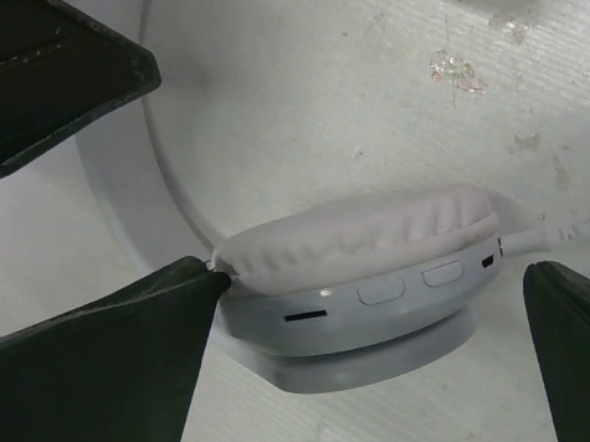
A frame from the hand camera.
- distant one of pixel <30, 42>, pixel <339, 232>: pixel <30, 42>
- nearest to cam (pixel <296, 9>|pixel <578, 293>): pixel <578, 293>
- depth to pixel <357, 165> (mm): 205
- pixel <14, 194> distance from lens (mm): 294
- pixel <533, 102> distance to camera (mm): 171
